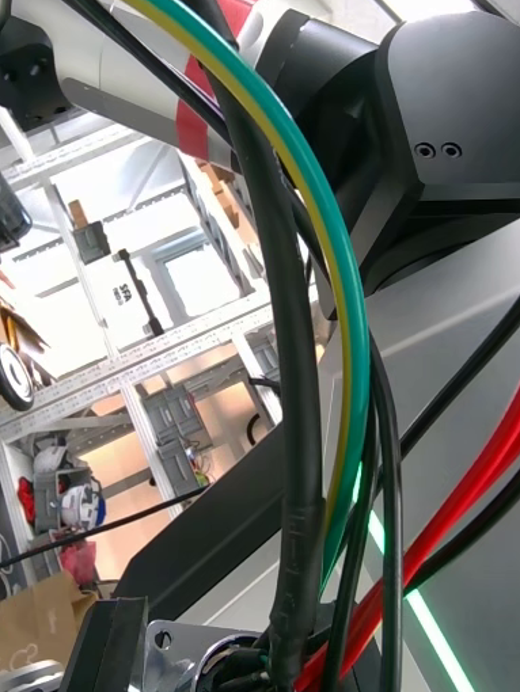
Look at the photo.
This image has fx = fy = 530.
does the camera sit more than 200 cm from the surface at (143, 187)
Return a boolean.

true

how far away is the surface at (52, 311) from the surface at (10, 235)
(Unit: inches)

40.1 in

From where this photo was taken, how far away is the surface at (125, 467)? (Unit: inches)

116.4 in

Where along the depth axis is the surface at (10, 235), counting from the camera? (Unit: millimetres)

2782 mm

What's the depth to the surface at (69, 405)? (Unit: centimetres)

277.6 cm

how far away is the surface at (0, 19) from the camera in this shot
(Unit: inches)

11.9 in

